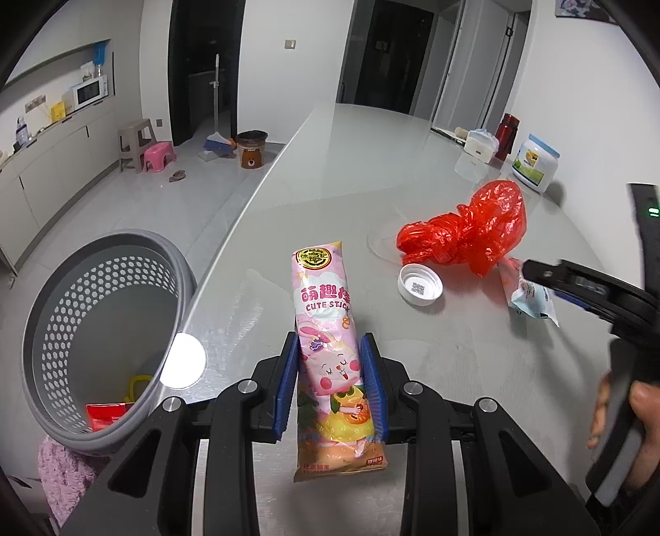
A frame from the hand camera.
Question: What's the depth of the grey table located at (371, 165) in this frame? Give it in m.
Answer: The grey table located at (371, 165) sits 0.392 m from the camera.

Question: What is the distance between the camera and the pink snack packet located at (330, 342)? Give it in m.
Answer: Seen from the camera, the pink snack packet located at (330, 342) lies at a depth of 0.115 m.

Question: Find the depth of the spot at (323, 253). Give it in m.
Answer: From where the picture was taken, the spot at (323, 253) is about 0.140 m away.

Question: Which would the camera see as farther away: the spot at (231, 408) or the spot at (224, 112)?
Answer: In terms of distance to the camera, between the spot at (231, 408) and the spot at (224, 112) the larger belongs to the spot at (224, 112).

